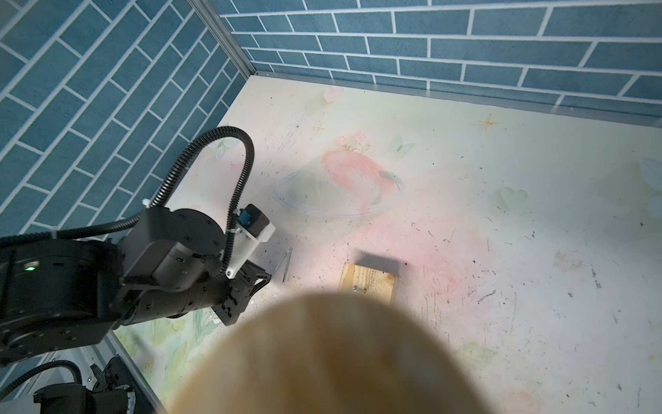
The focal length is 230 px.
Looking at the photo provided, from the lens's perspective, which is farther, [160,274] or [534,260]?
[534,260]

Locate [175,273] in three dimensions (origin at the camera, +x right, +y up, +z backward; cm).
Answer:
(-14.2, -4.9, -20.7)

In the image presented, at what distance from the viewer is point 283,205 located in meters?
0.496

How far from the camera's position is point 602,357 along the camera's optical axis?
26.5 cm

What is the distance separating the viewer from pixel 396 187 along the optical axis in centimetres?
42.3

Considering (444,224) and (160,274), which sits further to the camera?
(444,224)

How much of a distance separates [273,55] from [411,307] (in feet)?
2.232

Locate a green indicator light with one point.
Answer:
(30,268)

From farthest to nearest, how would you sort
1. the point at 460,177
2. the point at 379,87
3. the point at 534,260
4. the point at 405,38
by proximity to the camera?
the point at 379,87, the point at 405,38, the point at 460,177, the point at 534,260

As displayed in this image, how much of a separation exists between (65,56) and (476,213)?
2.636 ft

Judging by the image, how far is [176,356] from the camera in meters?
0.452

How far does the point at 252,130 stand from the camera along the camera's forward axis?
621 millimetres

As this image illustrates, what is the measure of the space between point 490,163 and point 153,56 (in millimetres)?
767

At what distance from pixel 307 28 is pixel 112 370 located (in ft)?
2.579

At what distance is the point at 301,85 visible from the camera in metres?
0.616

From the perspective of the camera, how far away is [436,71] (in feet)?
1.488

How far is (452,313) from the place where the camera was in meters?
0.327

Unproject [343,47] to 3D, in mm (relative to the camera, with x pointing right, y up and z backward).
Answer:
(21, 344, -512)
